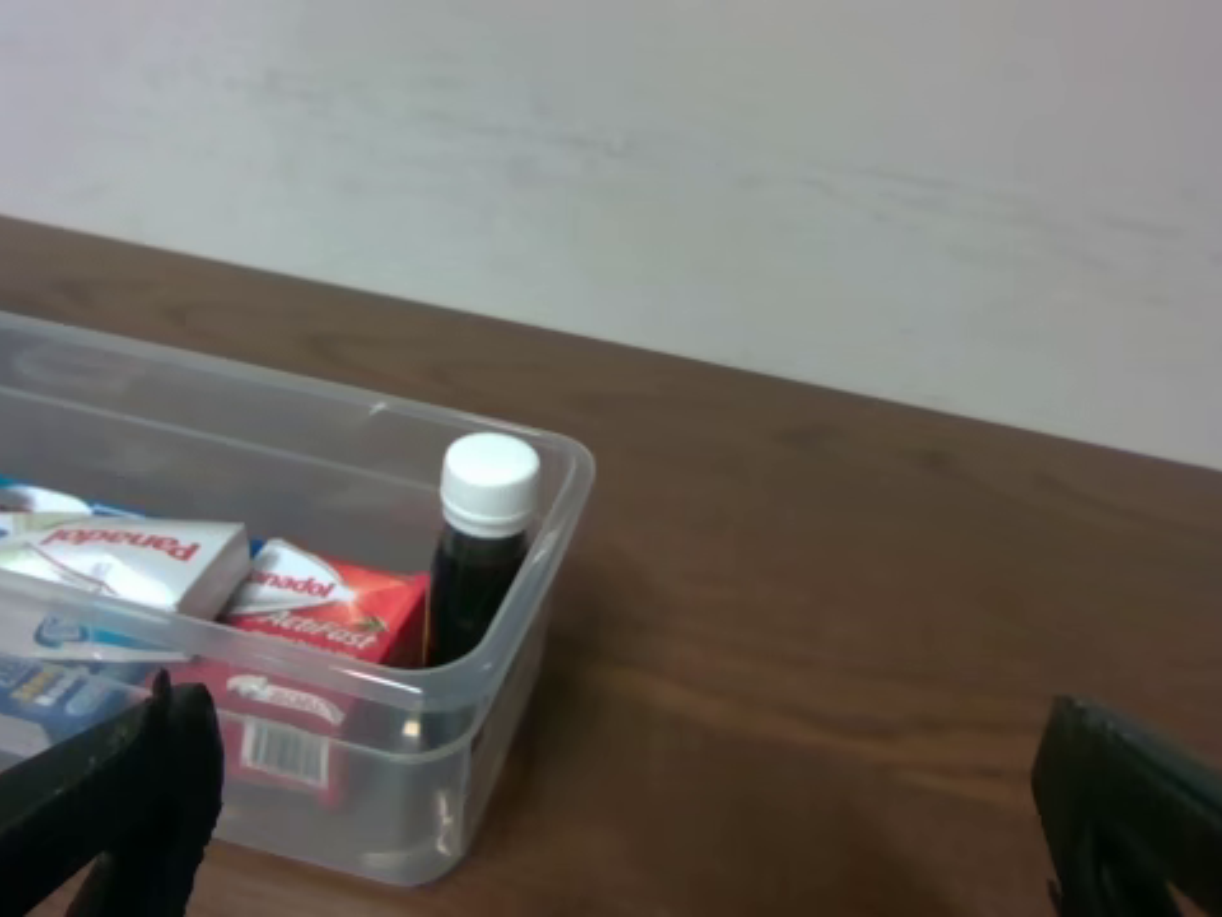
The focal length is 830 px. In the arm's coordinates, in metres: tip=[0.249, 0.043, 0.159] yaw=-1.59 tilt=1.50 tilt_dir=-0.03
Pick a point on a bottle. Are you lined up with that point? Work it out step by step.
Bottle: at (490, 467)
Spot straight below the gripper: below the image
Error right in the image ≈ -0.039 m
Error up in the image ≈ 0.153 m
Image right, in the arm's axes = (cos(yaw), sin(yaw)) = (cos(-1.59), sin(-1.59)) = (-0.019, -1.000)
Image up, in the arm's axes = (-sin(yaw), cos(yaw)) = (1.000, -0.019)
Move = error right × image right + error up × image up = -0.039 × (-0.019, -1.000) + 0.153 × (1.000, -0.019) = (0.154, 0.036) m
New position = tip + move = (0.249, 0.043) + (0.154, 0.036) = (0.403, 0.079) m
Distance to move = √(0.154² + 0.036²) = 0.158 m
Lined up (within 0.02 m)? 0.158 ≥ 0.02, so no
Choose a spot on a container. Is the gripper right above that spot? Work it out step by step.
Container: at (179, 434)
Spot straight below the gripper: below the image
Error right in the image ≈ -0.179 m
Error up in the image ≈ 0.235 m
Image right, in the arm's axes = (cos(yaw), sin(yaw)) = (cos(-1.59), sin(-1.59)) = (-0.019, -1.000)
Image up, in the arm's axes = (-sin(yaw), cos(yaw)) = (1.000, -0.019)
Move = error right × image right + error up × image up = -0.179 × (-0.019, -1.000) + 0.235 × (1.000, -0.019) = (0.238, 0.175) m
New position = tip + move = (0.249, 0.043) + (0.238, 0.175) = (0.487, 0.218) m
Distance to move = √(0.238² + 0.175²) = 0.295 m
Lined up (within 0.02 m)? 0.295 ≥ 0.02, so no
